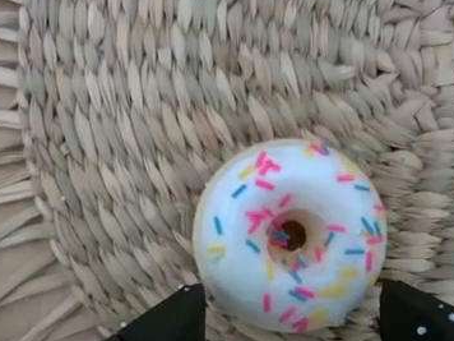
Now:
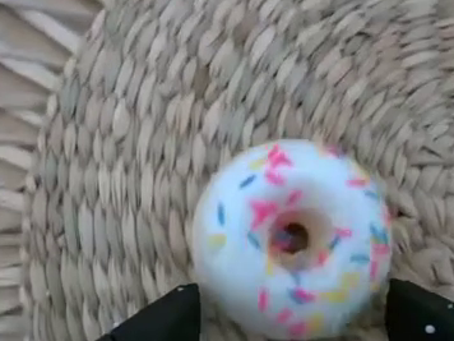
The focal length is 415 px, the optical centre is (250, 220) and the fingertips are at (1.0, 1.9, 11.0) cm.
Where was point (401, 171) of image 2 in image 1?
[375, 31]
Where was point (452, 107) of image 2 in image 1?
out of view
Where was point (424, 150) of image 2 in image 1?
[395, 5]
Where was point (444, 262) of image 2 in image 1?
[424, 110]
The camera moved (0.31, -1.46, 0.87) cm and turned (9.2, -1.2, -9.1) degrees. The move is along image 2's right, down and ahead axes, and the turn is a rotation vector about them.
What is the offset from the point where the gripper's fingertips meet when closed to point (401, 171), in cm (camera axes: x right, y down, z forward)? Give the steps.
Same point in image 1: (375, 31)
Lens distortion: small
Without the rotation = (375, 31) rotated by (-9.2, 1.2, 9.1) degrees = (400, 127)
Parallax in y = 127 − 171 = -44 px
Pixels from centre = 127 − 220 = -93 px
Depth = (focal length × move down − pixels from centre × move ahead) ÷ parallax = (415 × (-1.46) − (-93) × 0.87) ÷ (-44) = (-605.9 − (-80.91)) ÷ (-44) = -524.99 ÷ (-44) = 11.9 cm
Right of the camera = (x − centre x) × depth ÷ focal length = (401 − 250) × 11.9 ÷ 415 = 4.3 cm
Down from the camera = (y − centre y) × depth ÷ focal length = (171 − 220) × 11.9 ÷ 415 = -1.4 cm
From the fingertips = (right, down, depth) − fingertips = (4.3, -1.4, 11.9) − (1.0, 1.9, 11.0) = (3.3, -3.3, 0.9) cm
Between the fingers? no
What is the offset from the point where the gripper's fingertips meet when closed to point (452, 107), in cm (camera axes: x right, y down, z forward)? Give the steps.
Same point in image 1: out of view, so can't triangulate
Depth ≈ 11.9 cm
Right of the camera = (x − centre x) × depth ÷ focal length = (452 − 250) × 11.9 ÷ 415 = 5.8 cm
Down from the camera = (y − centre y) × depth ÷ focal length = (107 − 220) × 11.9 ÷ 415 = -3.2 cm
From the fingertips = (right, down, depth) − fingertips = (5.8, -3.2, 11.9) − (1.0, 1.9, 11.0) = (4.8, -5.1, 0.9) cm
Between the fingers? no
